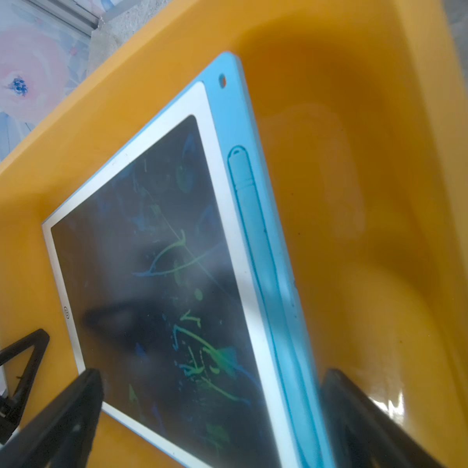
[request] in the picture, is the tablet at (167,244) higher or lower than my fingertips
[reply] The tablet at (167,244) is higher in the picture.
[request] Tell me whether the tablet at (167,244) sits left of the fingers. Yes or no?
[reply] Yes
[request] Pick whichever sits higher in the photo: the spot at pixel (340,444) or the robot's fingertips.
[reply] The robot's fingertips are higher in the photo.
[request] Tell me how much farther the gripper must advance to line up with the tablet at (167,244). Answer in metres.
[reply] 0.07 m along the approach axis.
